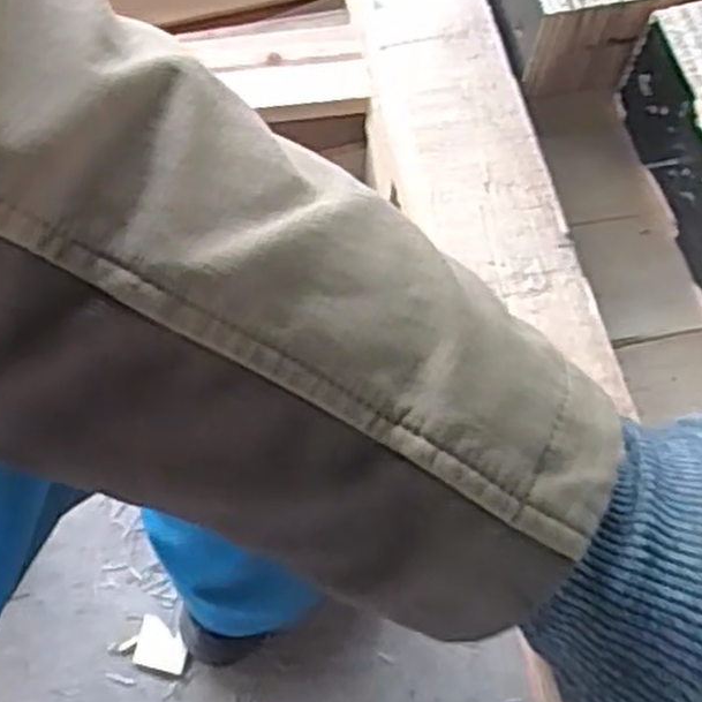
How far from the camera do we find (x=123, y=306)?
197 mm

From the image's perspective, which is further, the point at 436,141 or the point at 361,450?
the point at 436,141

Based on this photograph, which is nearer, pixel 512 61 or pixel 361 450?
pixel 361 450

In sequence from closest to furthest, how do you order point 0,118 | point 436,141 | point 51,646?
point 0,118 < point 436,141 < point 51,646

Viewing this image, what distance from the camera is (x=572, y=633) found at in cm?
23.4

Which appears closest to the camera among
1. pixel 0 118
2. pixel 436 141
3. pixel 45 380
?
pixel 0 118

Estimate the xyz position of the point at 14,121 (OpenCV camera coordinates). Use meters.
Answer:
(-0.073, -0.049, 0.186)

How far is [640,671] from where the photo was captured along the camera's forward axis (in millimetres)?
227

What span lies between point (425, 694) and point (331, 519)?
2.426 feet

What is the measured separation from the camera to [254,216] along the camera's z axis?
212 mm

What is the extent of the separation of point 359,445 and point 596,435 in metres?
0.062

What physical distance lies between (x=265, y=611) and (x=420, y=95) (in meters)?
0.522

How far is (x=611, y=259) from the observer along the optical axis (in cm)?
39.9

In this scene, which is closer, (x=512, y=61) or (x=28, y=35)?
(x=28, y=35)

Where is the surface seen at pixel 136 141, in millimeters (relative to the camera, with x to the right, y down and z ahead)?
(-50, -49, 203)

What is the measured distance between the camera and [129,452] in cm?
22.2

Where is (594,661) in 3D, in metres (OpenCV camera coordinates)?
(0.059, 0.076, 0.233)

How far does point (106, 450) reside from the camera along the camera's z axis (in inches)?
8.82

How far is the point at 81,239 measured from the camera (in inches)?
7.85

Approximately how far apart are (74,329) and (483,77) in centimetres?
27.4

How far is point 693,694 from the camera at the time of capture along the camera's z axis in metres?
0.221

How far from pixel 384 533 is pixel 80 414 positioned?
0.080m

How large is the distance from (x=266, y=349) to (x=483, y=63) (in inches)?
10.20
